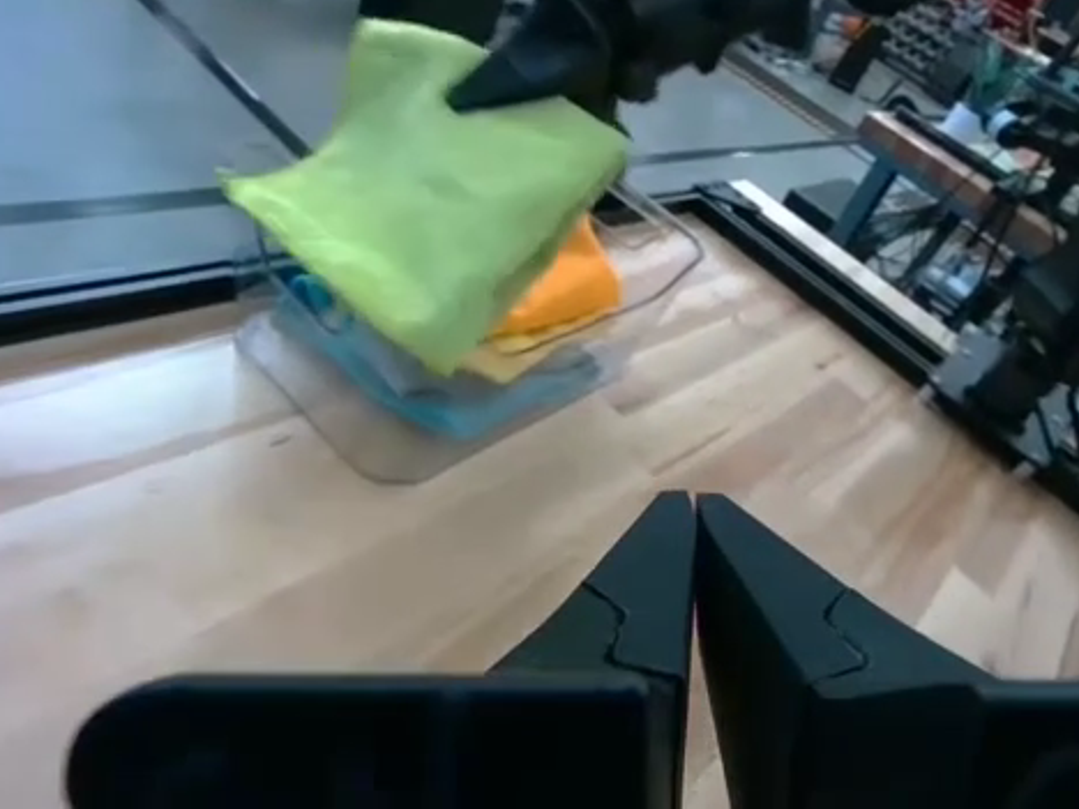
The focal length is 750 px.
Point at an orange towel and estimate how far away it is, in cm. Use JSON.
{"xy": [572, 293], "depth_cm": 44.5}
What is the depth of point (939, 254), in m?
2.886
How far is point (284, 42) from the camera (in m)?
2.796
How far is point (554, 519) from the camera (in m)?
0.411
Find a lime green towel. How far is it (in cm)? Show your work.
Position in the image: (429, 208)
Edges: (346, 98), (542, 270)
Apparent span = √((542 - 346)² + (270 - 98)²) = 261 px
Real span ≈ 12.7 cm
Distance = focal length × real span / apparent span = 750 × 12.7 / 261 = 36.5 cm
